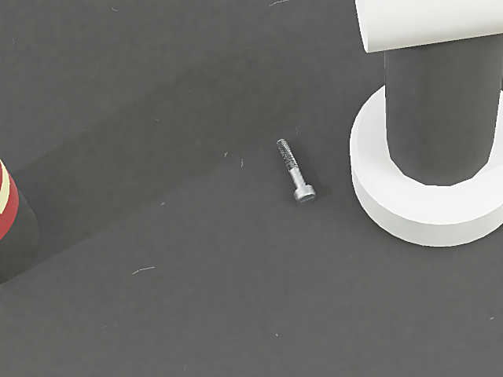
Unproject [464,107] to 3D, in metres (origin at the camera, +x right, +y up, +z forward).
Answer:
(0.098, 0.038, 0.528)

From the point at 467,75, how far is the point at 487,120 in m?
0.056

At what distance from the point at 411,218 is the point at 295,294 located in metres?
0.075

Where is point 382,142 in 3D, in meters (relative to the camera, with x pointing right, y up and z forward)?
(0.070, 0.025, 0.610)

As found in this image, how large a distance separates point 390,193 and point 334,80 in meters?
0.105

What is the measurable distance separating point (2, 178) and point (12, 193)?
1.8cm

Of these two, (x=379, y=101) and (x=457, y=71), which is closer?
(x=457, y=71)

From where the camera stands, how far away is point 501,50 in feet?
1.660

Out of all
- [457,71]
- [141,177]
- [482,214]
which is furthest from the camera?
[141,177]

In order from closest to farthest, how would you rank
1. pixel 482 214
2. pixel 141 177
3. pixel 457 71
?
pixel 457 71, pixel 482 214, pixel 141 177

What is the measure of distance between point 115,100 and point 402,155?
0.191 meters

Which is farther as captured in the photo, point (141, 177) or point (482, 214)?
point (141, 177)

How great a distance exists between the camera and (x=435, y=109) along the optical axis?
0.529m

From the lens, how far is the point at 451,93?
0.515 m

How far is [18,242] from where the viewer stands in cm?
62.1

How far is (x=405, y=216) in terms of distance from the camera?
0.592 m

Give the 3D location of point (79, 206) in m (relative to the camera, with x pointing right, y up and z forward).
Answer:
(-0.098, -0.011, 0.653)

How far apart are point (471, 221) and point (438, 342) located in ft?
0.211

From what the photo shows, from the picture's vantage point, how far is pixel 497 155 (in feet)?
1.963

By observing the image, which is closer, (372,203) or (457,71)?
(457,71)

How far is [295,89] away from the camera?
2.210ft

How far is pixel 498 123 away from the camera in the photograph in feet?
1.992

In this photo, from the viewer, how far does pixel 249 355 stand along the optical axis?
60.0cm
